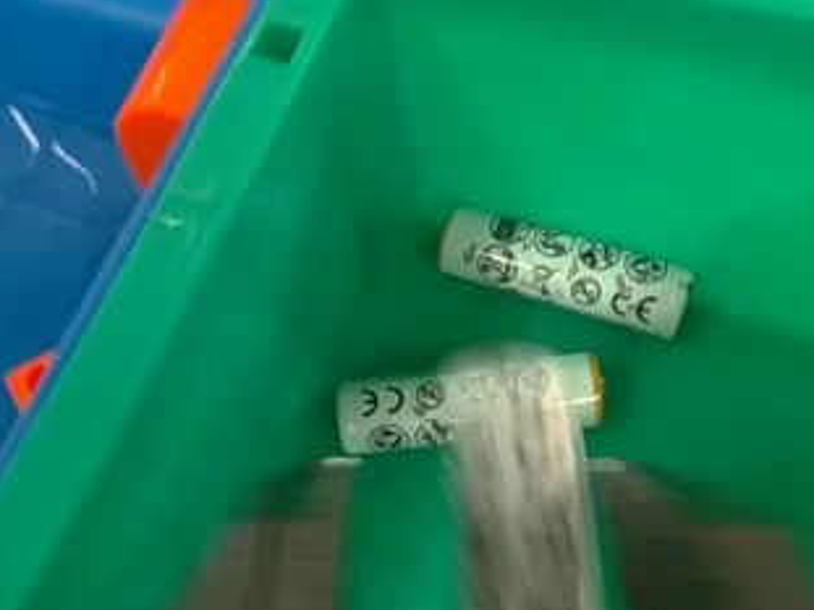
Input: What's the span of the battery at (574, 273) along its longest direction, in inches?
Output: Approximately 1.9 inches.
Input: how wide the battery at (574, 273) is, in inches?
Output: Roughly 0.6 inches.
